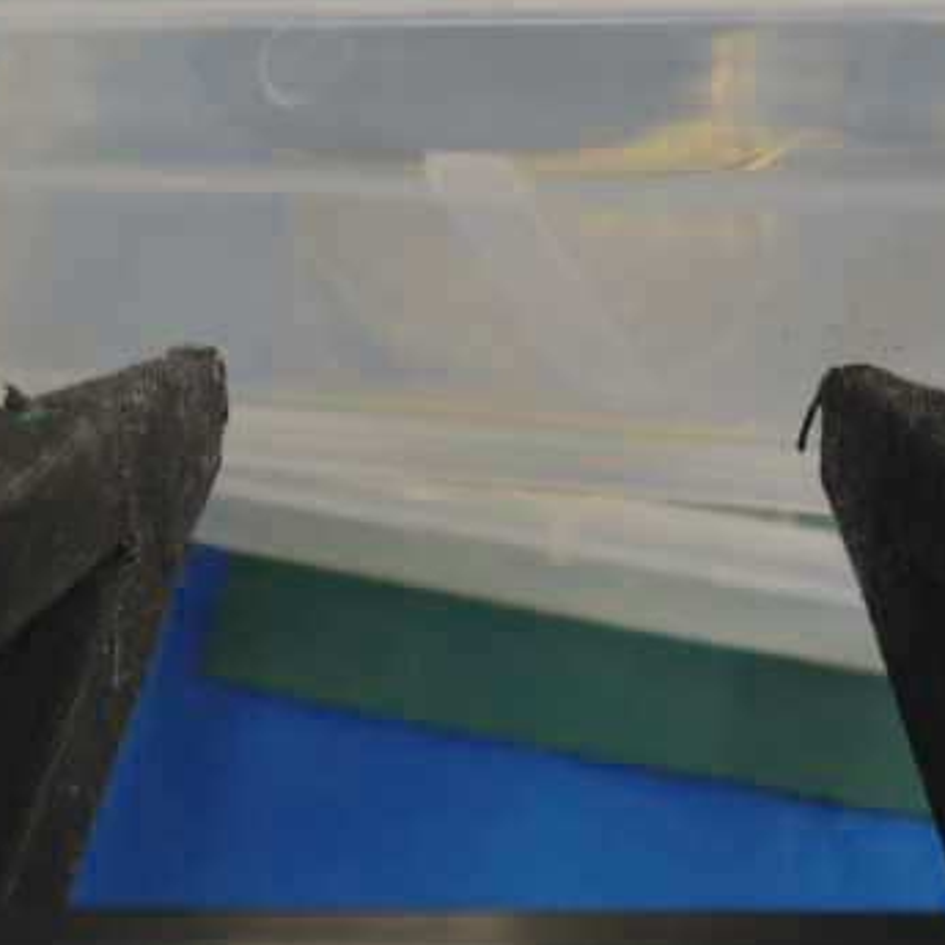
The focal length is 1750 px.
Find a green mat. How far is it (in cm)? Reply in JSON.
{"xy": [564, 668], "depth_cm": 29.3}
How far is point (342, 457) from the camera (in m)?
0.238
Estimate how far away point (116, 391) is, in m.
0.142
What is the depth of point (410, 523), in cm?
23.5
